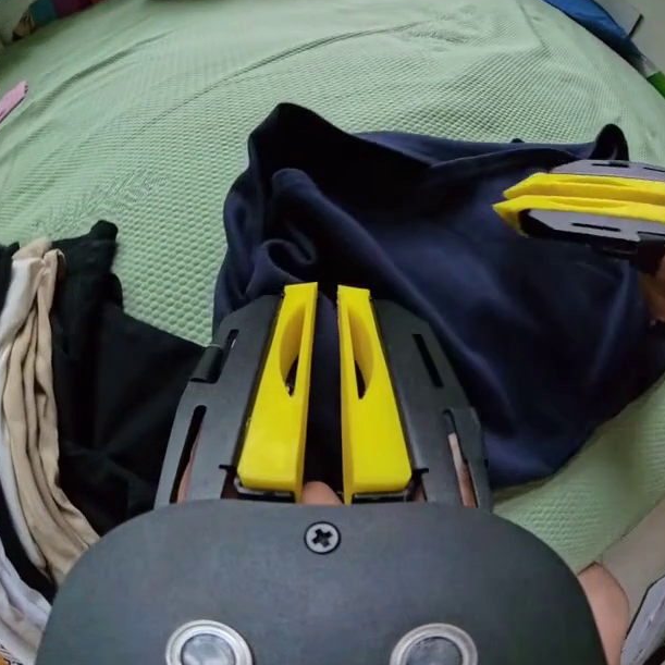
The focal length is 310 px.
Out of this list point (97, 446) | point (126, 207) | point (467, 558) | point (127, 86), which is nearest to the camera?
point (467, 558)

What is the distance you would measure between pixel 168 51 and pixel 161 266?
1.508ft

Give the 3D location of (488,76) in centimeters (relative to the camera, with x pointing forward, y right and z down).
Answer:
(32.0, 23.8, -37.6)

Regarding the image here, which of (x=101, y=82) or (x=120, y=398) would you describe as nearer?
(x=120, y=398)

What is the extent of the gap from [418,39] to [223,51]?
1.097 ft

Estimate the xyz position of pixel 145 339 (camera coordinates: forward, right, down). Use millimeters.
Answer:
(208, -143, 7)

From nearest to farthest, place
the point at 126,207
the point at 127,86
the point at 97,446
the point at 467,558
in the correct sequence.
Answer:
1. the point at 467,558
2. the point at 97,446
3. the point at 126,207
4. the point at 127,86

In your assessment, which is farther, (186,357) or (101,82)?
(101,82)

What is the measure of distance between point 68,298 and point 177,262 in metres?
0.102

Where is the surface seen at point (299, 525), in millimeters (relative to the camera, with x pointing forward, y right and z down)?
(52, -6, 37)

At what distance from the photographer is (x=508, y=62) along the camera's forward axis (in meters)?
0.338

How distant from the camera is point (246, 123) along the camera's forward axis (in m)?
0.282

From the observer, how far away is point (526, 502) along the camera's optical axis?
0.707 feet

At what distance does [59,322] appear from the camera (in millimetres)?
186

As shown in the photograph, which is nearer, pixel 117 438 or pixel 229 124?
pixel 117 438

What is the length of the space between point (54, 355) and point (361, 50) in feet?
1.754

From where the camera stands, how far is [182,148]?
273 millimetres

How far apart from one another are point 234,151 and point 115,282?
0.178 meters

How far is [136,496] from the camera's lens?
0.165 meters

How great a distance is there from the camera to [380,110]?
28.9cm

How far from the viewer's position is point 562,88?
0.335m

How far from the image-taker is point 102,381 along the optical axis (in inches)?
7.56
